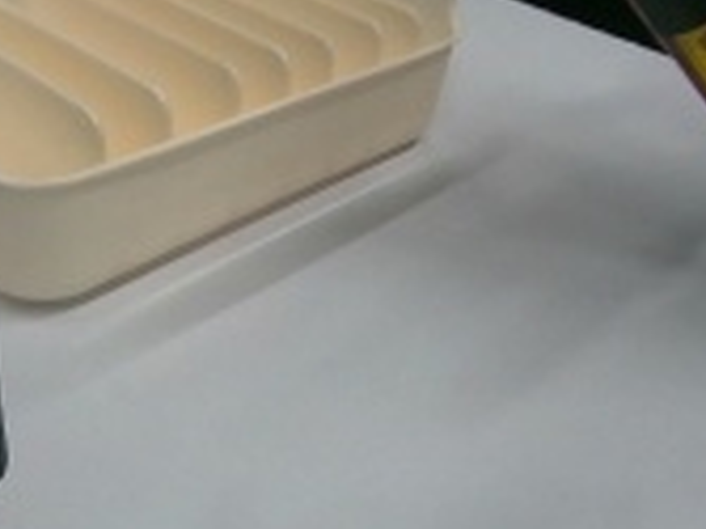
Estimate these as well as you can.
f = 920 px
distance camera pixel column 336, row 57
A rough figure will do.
13 inches
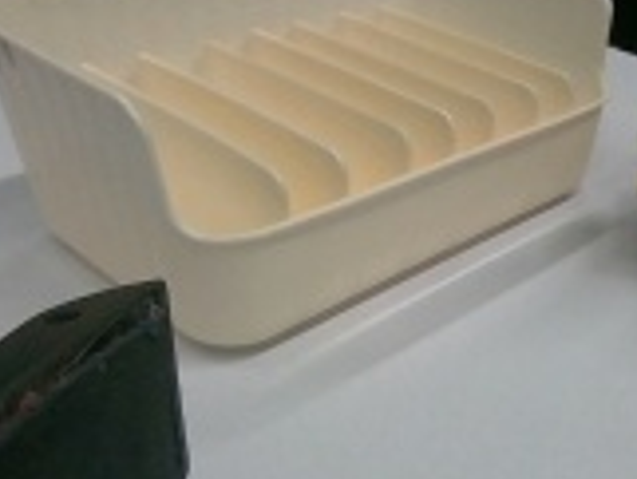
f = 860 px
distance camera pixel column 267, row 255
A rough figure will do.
11 inches
